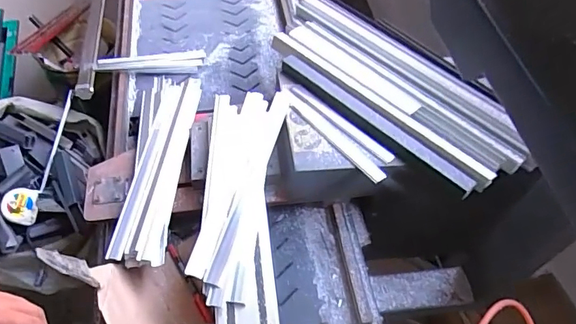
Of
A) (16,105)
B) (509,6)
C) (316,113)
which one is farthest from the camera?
(16,105)

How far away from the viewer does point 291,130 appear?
701 millimetres

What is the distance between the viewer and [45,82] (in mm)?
1583

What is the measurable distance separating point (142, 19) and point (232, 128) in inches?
19.02

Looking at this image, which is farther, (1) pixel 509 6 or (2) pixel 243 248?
(2) pixel 243 248

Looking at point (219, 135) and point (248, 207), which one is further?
point (219, 135)

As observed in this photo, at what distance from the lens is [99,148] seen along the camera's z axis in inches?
34.98

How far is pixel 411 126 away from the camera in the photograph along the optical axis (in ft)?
2.319

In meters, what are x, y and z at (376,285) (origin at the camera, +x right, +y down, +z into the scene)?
(0.134, 0.189, 0.705)

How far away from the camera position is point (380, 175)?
0.658 metres

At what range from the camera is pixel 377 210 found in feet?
2.527

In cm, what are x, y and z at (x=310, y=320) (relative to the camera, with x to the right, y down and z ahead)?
(3.1, 22.6, 64.3)

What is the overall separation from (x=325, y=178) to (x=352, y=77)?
7.44 inches

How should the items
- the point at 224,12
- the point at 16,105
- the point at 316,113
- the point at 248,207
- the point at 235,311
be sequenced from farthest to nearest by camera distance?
the point at 224,12 > the point at 16,105 > the point at 316,113 > the point at 248,207 > the point at 235,311

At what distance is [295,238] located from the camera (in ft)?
2.372

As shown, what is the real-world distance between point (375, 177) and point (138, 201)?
353mm

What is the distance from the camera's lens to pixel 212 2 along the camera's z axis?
3.523 ft

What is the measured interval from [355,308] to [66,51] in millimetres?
1469

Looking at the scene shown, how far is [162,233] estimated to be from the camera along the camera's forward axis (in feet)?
2.098

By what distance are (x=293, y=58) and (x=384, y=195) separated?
27.0 centimetres

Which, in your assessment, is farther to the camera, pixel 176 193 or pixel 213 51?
pixel 213 51

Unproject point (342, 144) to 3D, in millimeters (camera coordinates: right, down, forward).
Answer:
(78, -25, 695)

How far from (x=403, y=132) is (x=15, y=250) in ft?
2.285
